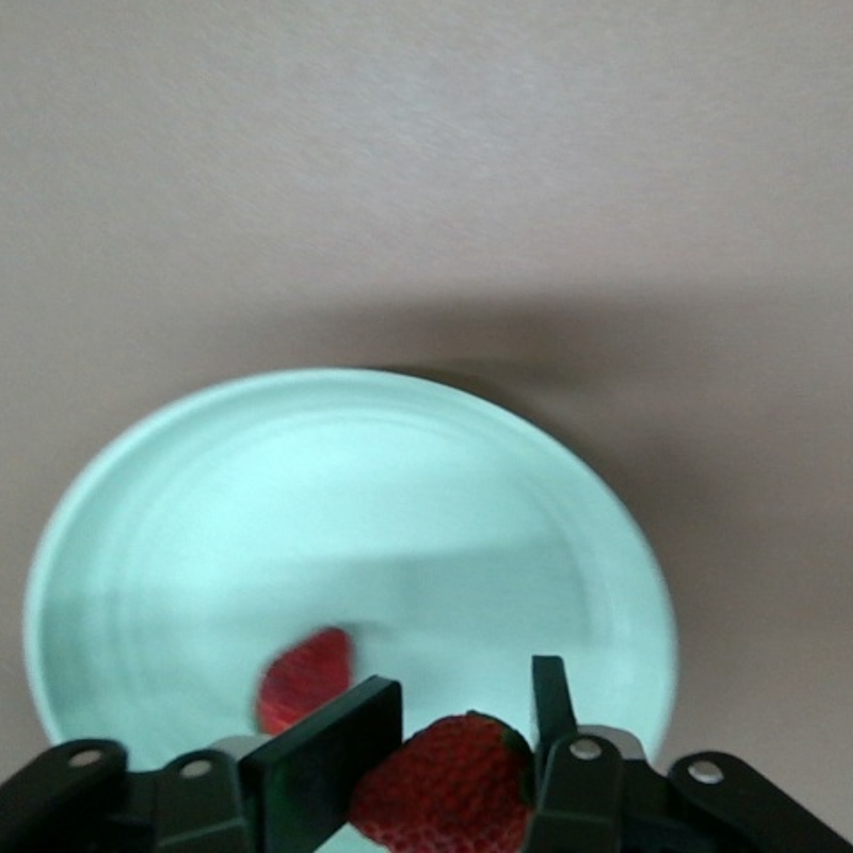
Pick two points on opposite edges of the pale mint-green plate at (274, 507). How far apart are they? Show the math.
Physical span: about 18.3 cm
Opposite edges: (32, 573), (652, 558)
Apparent span = sqrt((652 - 32)^2 + (573 - 558)^2) = 620 px
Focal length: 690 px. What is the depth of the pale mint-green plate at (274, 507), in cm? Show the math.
Depth = focal length * physical span / apparent span = 690 * 18.3 / 620 = 20.4 cm
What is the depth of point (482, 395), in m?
0.22
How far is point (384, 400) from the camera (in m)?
0.20
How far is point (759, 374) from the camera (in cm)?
21.9
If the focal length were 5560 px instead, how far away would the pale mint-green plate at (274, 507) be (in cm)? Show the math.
Depth = focal length * physical span / apparent span = 5560 * 18.3 / 620 = 164.1 cm
